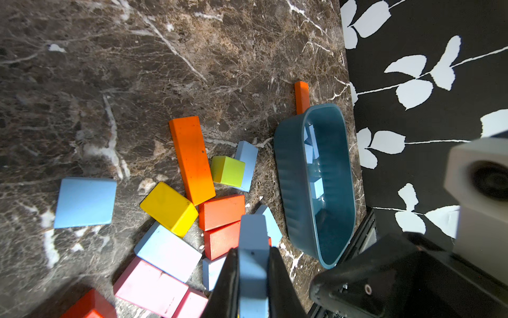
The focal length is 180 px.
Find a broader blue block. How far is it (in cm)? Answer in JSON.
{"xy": [85, 204], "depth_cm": 12.3}
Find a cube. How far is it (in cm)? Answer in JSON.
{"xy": [161, 247], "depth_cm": 16.6}
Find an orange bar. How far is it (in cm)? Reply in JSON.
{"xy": [186, 128], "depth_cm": 18.7}
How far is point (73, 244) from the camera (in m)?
0.139
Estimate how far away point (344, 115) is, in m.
0.515
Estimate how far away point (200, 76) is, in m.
0.216
